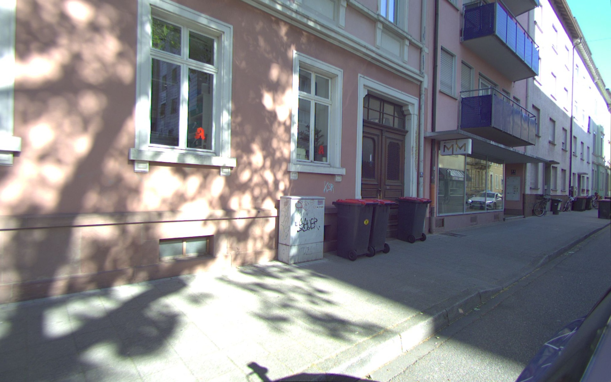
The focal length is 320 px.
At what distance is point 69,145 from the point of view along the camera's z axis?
11.8 feet

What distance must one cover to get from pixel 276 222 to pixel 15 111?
3.59 m

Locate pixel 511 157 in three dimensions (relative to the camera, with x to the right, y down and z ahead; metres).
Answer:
(9.18, -1.26, 13.78)

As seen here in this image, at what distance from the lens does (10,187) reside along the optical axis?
3.27 metres

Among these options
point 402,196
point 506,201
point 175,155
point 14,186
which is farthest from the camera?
point 506,201

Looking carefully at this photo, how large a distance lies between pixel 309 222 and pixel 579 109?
3010 cm

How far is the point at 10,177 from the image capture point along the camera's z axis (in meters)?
3.26

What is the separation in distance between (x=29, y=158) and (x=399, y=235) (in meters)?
7.19

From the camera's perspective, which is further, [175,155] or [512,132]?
[512,132]

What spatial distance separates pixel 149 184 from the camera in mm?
4164

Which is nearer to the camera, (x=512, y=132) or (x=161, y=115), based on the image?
(x=161, y=115)

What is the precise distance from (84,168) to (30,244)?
93 centimetres

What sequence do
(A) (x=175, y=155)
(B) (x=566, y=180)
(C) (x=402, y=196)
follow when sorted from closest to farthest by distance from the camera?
(A) (x=175, y=155) → (C) (x=402, y=196) → (B) (x=566, y=180)

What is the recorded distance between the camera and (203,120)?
5.33 metres

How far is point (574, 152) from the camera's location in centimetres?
2296

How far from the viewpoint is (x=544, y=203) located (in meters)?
17.5

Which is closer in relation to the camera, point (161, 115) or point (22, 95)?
point (22, 95)

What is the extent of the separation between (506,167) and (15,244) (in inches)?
608

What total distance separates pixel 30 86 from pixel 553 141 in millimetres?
23826

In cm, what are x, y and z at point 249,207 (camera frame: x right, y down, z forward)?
(-85, 31, 510)

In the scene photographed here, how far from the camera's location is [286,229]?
5287mm

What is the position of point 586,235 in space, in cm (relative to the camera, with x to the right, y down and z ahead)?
(890, 145, 987)

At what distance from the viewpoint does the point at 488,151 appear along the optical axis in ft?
39.0
